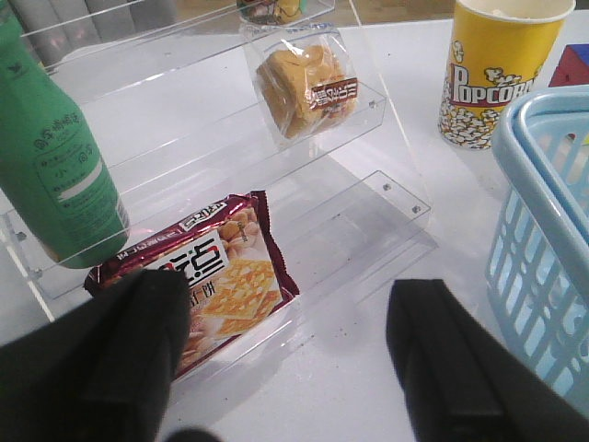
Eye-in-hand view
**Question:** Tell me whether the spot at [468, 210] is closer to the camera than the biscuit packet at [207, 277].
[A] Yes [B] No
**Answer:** B

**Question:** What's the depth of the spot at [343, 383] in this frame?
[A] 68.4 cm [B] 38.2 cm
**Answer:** B

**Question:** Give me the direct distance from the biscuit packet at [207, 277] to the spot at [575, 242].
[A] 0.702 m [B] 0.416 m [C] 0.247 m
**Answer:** C

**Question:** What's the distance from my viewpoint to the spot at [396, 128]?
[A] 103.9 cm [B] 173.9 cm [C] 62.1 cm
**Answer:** C

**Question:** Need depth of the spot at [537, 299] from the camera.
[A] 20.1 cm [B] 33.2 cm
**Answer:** B

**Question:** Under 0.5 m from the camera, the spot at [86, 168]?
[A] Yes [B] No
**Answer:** A

